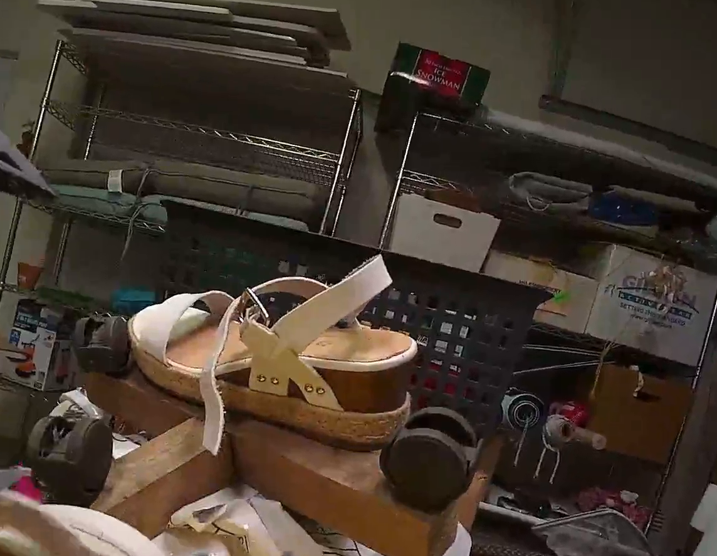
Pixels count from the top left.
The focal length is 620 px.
how far away is the spot at pixel x=513, y=119 from the camera in this shot
A rough figure will do.
8 feet
Camera distance of the spot at pixel x=621, y=14? A rough figure will do.
9 feet
camera to the spot at pixel x=304, y=148 distance pls
A rough figure will do.
8 feet
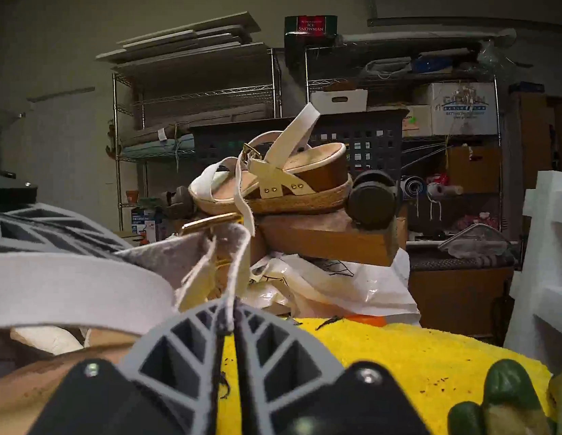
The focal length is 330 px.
how far away is the spot at pixel x=194, y=58 from the camera in this shot
A rough figure will do.
7 feet
Camera distance of the spot at pixel x=249, y=93? A rough figure will do.
8 feet
camera to the spot at pixel x=203, y=40 distance pls
A rough figure will do.
7 feet
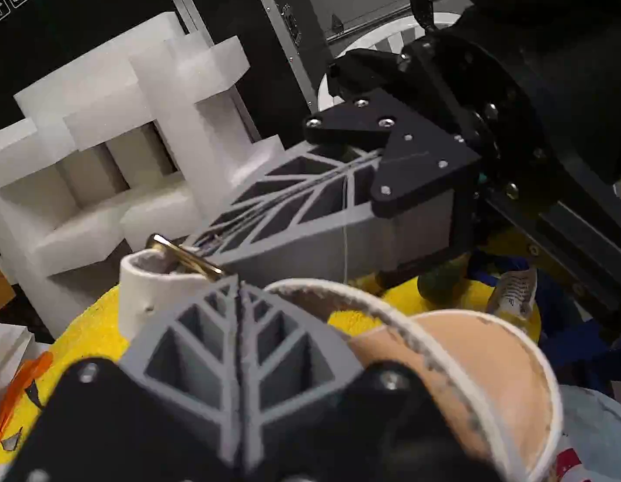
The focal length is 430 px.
how far away is the spot at pixel x=294, y=133 from the camera in this shot
A rough figure will do.
4 feet
Camera distance of the spot at pixel x=134, y=153? A rough figure will do.
3 feet
camera to the spot at pixel x=118, y=55 distance pls
A rough figure will do.
3 feet
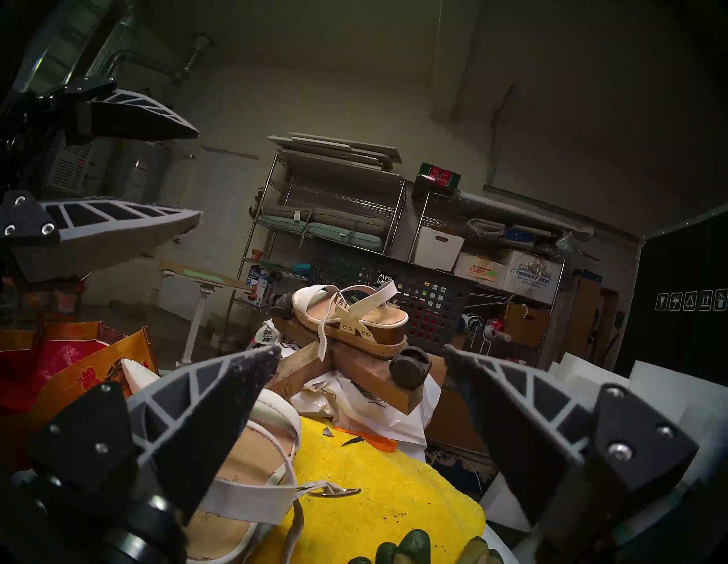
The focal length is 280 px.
how far away is the spot at pixel x=268, y=200 from the camera in this shot
A rough figure will do.
9 feet
Camera distance of the spot at pixel x=138, y=190? A rough figure will do.
9 feet
camera to the spot at pixel x=143, y=170 distance pls
A rough figure will do.
9 feet
